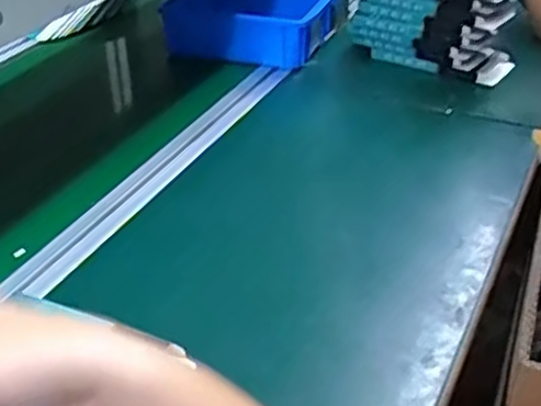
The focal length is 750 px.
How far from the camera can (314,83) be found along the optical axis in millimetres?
919

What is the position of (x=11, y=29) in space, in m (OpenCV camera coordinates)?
(-0.400, -0.269, 1.134)

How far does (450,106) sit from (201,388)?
0.562 meters

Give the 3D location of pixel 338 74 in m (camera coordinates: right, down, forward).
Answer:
(0.083, -0.159, 0.935)

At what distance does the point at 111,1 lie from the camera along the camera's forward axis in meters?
1.057

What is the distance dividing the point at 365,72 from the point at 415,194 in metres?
0.287

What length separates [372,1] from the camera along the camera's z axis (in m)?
0.904

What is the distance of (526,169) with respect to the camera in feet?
2.412

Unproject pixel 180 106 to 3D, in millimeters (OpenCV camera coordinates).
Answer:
(-111, -119, 921)

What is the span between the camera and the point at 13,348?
13.30 inches

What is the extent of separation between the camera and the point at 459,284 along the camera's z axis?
591mm

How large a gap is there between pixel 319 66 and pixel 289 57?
0.057m

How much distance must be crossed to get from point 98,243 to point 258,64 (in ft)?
1.179

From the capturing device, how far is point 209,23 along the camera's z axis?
34.81 inches

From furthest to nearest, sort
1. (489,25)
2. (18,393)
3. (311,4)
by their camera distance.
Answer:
(311,4) → (489,25) → (18,393)

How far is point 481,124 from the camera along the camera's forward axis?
31.77 inches

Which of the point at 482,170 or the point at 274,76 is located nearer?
the point at 482,170

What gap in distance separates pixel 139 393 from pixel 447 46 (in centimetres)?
65.4

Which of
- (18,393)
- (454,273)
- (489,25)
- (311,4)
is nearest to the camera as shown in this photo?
(18,393)

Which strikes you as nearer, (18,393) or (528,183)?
(18,393)

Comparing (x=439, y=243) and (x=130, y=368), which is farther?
(x=439, y=243)

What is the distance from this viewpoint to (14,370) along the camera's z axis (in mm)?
335

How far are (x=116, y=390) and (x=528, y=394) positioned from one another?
27.8 cm
